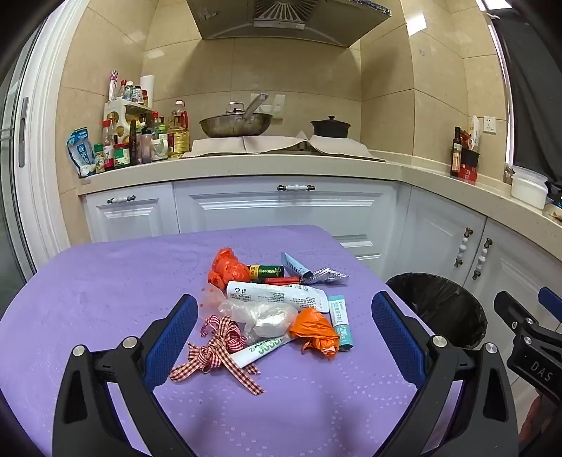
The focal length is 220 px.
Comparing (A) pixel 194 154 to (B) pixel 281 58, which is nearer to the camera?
(A) pixel 194 154

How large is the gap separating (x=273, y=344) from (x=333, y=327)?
7.4cm

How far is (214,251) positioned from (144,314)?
19.8 centimetres

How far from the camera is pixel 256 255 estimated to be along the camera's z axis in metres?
0.403

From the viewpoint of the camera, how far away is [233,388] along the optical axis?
0.163m

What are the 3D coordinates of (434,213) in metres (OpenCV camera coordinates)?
(0.479, -0.074, 0.566)

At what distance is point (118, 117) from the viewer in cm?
57.8

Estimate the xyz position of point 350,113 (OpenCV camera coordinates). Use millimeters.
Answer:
(398, -738, 1097)

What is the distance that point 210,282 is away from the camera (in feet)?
1.020

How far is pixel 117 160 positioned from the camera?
1.799 ft

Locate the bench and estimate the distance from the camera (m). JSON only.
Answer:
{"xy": [105, 299], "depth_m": 0.245}

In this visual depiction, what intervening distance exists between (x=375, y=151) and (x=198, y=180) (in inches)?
35.32

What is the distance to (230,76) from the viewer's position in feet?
2.988

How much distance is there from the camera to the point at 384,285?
12.56 inches

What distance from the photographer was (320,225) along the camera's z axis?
0.738m

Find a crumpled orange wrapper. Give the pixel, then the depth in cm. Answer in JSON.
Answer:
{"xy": [314, 332], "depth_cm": 20.1}

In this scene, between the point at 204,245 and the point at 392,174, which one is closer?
the point at 204,245

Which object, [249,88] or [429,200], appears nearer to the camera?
[429,200]

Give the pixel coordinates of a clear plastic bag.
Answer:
(260, 316)

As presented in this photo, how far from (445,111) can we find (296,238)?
97.8 cm
